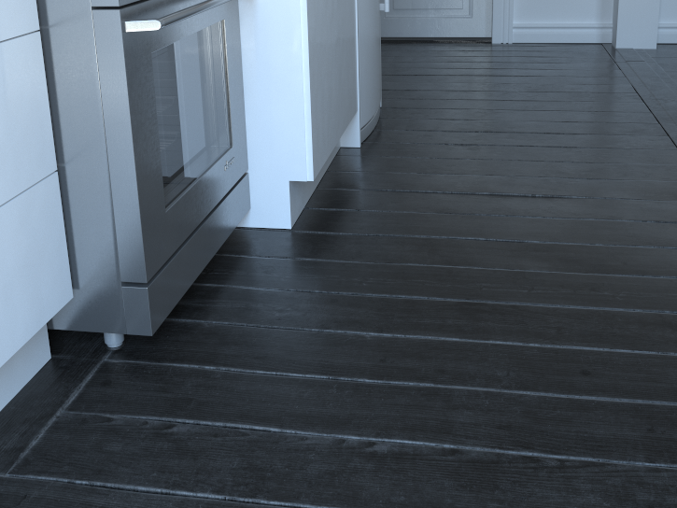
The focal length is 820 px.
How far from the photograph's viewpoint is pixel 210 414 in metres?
1.53

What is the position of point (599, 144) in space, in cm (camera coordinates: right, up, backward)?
(94, 40, -295)

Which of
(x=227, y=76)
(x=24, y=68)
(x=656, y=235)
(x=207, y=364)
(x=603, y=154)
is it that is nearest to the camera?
(x=24, y=68)

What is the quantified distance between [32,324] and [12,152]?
0.32 meters

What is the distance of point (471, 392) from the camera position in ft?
5.15

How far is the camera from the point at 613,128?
314cm

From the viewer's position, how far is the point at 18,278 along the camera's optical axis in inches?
57.2

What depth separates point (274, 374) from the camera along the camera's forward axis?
166 centimetres

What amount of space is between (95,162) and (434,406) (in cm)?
77

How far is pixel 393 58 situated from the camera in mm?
4565

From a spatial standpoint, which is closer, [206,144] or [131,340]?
[131,340]

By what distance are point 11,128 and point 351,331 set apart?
0.80 meters

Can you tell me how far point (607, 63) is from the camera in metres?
4.28

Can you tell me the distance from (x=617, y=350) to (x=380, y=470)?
0.60m

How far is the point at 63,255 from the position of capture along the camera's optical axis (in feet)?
5.24

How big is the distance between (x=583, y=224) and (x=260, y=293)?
3.06 feet

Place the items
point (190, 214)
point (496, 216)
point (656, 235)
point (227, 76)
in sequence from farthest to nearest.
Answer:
point (496, 216), point (656, 235), point (227, 76), point (190, 214)

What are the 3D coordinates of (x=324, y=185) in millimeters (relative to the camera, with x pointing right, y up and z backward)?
(-45, 220, -2638)

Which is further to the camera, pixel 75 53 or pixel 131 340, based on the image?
pixel 131 340

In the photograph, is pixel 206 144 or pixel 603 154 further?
pixel 603 154

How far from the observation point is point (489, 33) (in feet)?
16.3

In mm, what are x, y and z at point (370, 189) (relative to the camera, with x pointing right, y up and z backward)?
(100, 204, -2586)

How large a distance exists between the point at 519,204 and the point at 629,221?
1.03 ft
